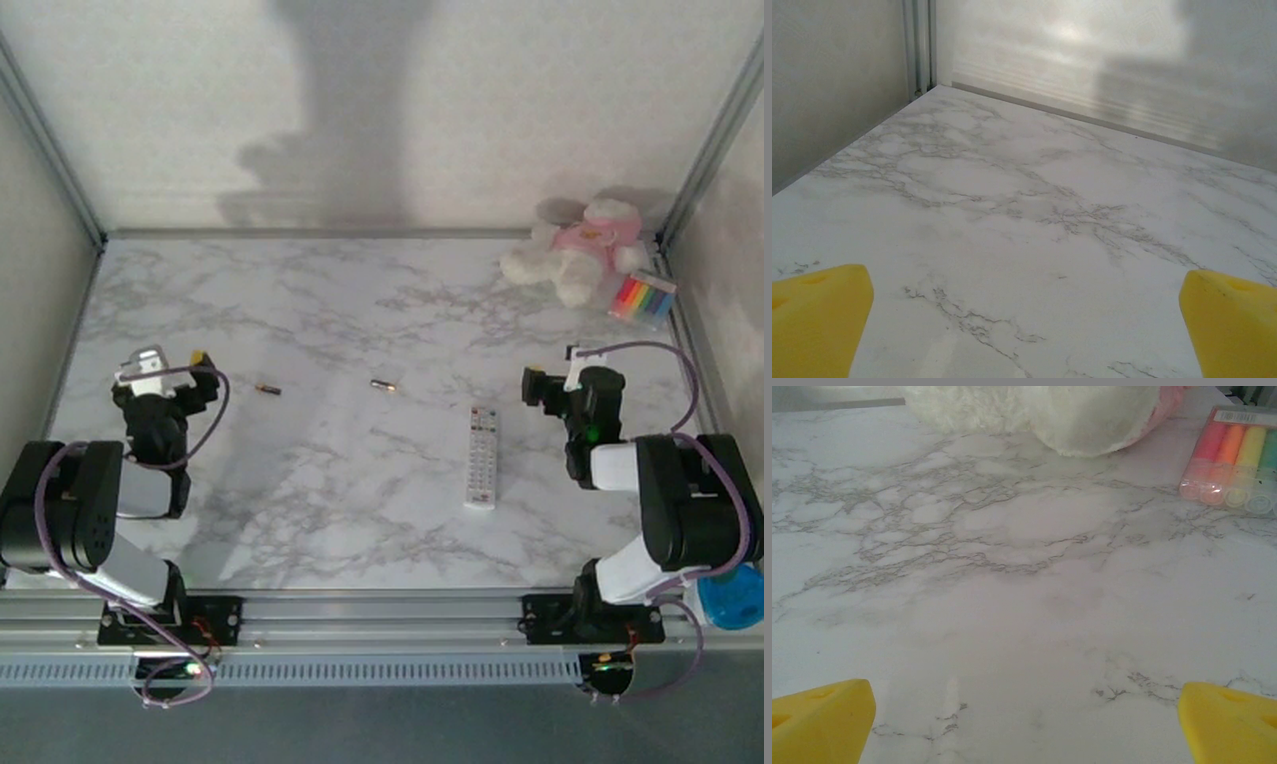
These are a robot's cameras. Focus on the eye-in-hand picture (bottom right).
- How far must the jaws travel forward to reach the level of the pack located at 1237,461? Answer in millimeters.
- The approach depth from the fingertips to the pack located at 1237,461 is about 182 mm.
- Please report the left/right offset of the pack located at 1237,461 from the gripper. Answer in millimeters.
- Compared with the fingertips, the pack located at 1237,461 sits off to the side by 160 mm right.
